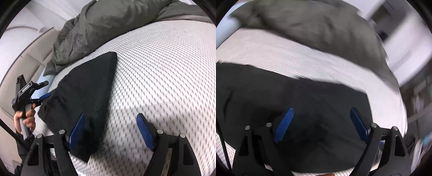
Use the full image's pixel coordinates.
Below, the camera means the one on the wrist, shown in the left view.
### Estimate the distance from the camera to the black pants at (87, 97).
[A] 10.5 cm [B] 41.2 cm [C] 20.8 cm [D] 5.3 cm
[C]

### In this picture, how far from the camera is the white honeycomb-patterned mattress at (162, 80)?
[A] 26.6 cm [B] 8.8 cm [C] 15.3 cm
[C]

### How far is the crumpled grey duvet at (107, 27) from me, looking through this camera?
[A] 40.6 cm [B] 71.4 cm
[A]

### the depth at the point at (157, 57)?
[A] 20.0 cm [B] 9.9 cm
[A]

### ok so the pale blue pillow at (41, 91) and the point at (169, 63), which one is further away from the camera in this shot
[A] the point at (169, 63) [B] the pale blue pillow at (41, 91)
[B]

### What distance is the point at (150, 124) from the camera at?
[A] 8.2 cm [B] 12.7 cm [C] 5.2 cm [D] 3.3 cm
[A]

### Estimate the true distance between the white honeycomb-patterned mattress at (162, 80) and the point at (150, 124).
[A] 11.3 cm [B] 17.6 cm
[A]

